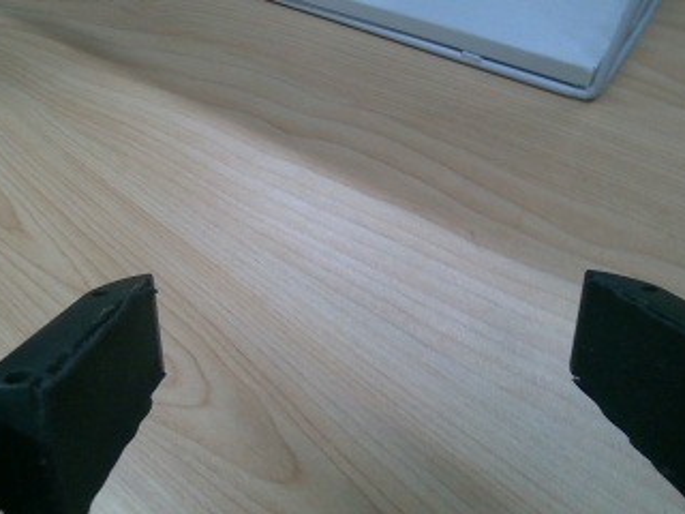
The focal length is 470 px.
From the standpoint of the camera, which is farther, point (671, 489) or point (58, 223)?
point (58, 223)

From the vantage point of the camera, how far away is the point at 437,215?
0.606 ft

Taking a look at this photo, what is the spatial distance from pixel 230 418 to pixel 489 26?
0.658 ft

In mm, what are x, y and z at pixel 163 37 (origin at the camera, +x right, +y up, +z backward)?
(-103, 126, -262)

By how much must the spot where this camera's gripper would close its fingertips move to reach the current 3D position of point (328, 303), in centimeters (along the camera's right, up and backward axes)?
(-1.0, -0.8, -5.3)

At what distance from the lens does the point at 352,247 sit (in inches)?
7.02

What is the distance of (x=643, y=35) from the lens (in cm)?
24.2

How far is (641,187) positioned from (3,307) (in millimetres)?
251

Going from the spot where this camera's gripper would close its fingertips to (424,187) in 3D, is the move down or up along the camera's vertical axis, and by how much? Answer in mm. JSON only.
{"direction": "up", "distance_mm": 37}

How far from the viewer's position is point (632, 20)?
21.3cm

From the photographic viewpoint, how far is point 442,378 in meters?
0.149

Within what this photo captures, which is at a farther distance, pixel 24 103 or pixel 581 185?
pixel 24 103

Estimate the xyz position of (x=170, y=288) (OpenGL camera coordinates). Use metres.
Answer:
(-0.065, -0.012, -0.172)

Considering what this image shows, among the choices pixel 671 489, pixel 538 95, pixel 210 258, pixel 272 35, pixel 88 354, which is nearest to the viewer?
pixel 88 354

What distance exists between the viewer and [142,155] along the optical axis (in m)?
0.211

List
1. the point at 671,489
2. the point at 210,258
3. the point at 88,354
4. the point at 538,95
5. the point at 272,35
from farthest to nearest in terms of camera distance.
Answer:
the point at 272,35, the point at 538,95, the point at 210,258, the point at 671,489, the point at 88,354

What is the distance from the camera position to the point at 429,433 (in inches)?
5.52

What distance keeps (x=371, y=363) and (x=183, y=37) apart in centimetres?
21.8

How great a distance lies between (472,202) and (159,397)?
13.6 cm

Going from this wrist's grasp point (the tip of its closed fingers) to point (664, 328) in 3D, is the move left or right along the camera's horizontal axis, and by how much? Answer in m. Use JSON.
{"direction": "right", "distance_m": 0.045}

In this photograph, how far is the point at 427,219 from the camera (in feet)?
0.603

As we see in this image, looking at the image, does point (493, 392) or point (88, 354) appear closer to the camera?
point (88, 354)

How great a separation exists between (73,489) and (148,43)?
0.263m

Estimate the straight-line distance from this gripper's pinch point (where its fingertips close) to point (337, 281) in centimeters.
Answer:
5.8

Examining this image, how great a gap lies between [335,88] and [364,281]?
110 mm

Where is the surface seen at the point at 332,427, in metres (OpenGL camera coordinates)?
(-0.003, -0.052, -0.142)

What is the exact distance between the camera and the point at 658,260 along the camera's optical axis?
16.9 centimetres
